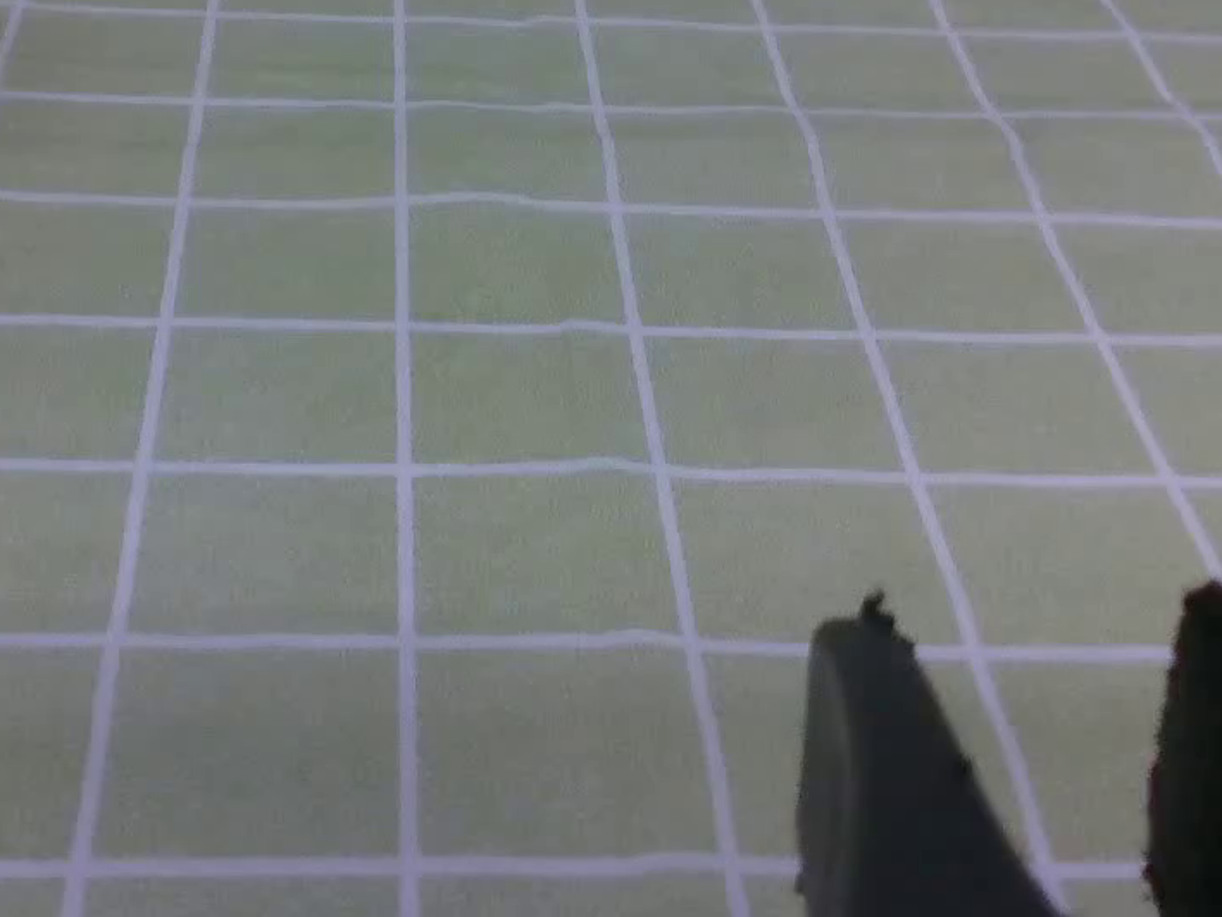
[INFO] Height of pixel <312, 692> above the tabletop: 0.0in
